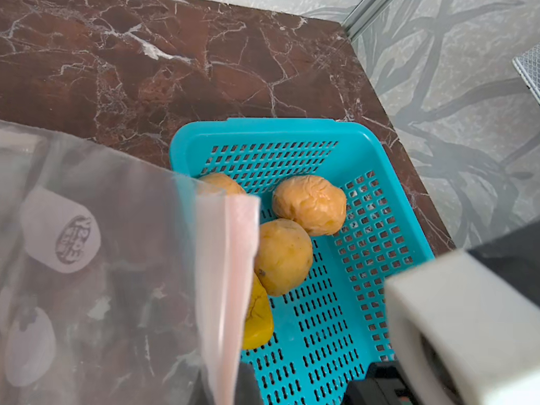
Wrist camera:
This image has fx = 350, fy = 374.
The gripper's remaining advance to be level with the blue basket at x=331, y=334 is 21 centimetres.
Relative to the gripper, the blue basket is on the right.
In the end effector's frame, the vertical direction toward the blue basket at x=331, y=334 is down.
